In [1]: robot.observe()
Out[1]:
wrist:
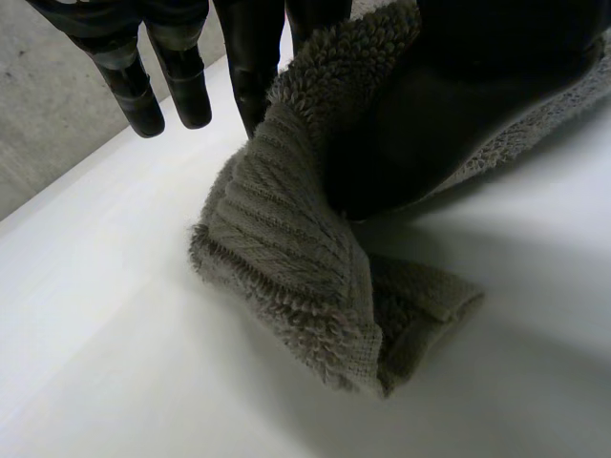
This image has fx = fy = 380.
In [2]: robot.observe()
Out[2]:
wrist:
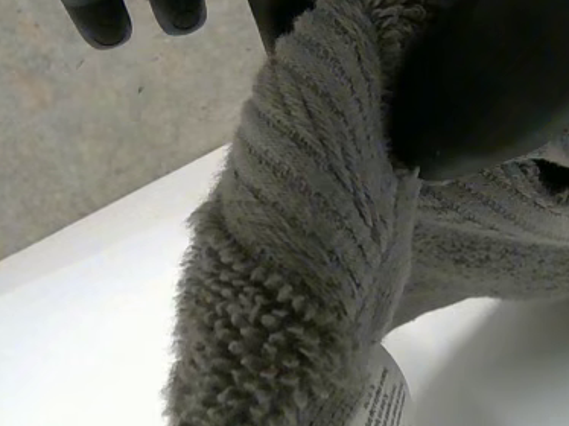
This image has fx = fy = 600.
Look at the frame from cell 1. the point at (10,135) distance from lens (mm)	570
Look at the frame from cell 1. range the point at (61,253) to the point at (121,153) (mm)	231
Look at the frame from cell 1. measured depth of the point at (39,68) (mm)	583
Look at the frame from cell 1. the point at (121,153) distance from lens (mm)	576
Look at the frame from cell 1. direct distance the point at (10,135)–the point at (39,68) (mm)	115
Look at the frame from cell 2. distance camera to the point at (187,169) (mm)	709
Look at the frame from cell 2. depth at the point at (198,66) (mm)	698
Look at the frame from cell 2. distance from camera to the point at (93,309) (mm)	477
